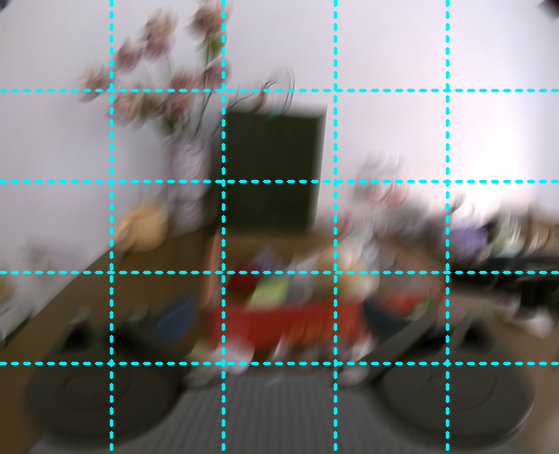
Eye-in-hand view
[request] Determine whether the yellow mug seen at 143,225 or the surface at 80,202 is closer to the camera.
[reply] the yellow mug seen at 143,225
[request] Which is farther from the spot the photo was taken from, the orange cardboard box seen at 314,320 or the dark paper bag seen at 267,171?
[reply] the dark paper bag
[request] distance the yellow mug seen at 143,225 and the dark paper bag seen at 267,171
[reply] 13 inches
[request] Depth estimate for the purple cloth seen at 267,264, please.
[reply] 18 inches
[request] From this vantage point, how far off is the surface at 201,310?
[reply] 14 inches
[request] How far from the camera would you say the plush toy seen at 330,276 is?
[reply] 14 inches
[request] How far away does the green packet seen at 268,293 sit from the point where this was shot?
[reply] 14 inches
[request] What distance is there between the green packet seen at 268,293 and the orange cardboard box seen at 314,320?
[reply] 4 inches
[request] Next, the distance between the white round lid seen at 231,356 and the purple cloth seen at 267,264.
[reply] 8 inches
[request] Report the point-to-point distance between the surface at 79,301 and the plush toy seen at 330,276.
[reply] 16 inches
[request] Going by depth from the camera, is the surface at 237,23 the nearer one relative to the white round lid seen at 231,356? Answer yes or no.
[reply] no
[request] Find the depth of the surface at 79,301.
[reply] 13 inches
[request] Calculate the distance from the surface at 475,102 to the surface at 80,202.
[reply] 60 inches
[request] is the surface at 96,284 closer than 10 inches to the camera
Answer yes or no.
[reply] no
